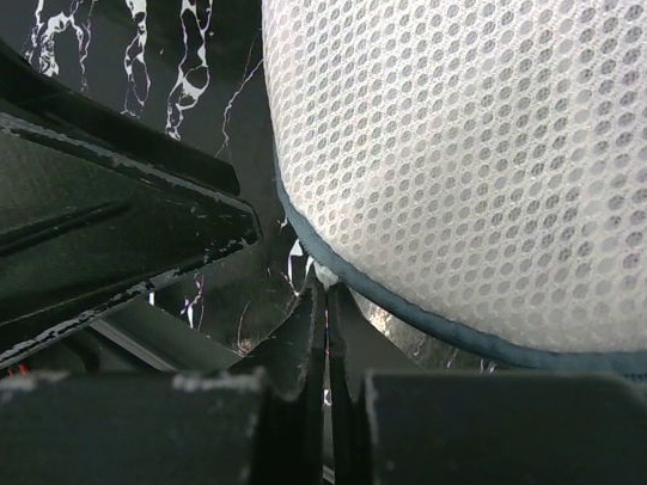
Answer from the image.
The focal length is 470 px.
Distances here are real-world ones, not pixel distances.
Between point (6, 351) and point (390, 102), the distance is 10.8 centimetres.
Seen from the camera, point (156, 231) lies at a depth of 11.9 centimetres.
Point (523, 2) and point (107, 226) sit about 10.6 centimetres from each other.
The scene depth at point (523, 2) is 9.3 centimetres.
A straight line from point (251, 261) to point (292, 142) would be 12.8 centimetres long.
Point (107, 226) lies at roughly 11.4 centimetres from the camera.
Of point (6, 351) and point (292, 142), the one sitting further away is point (292, 142).
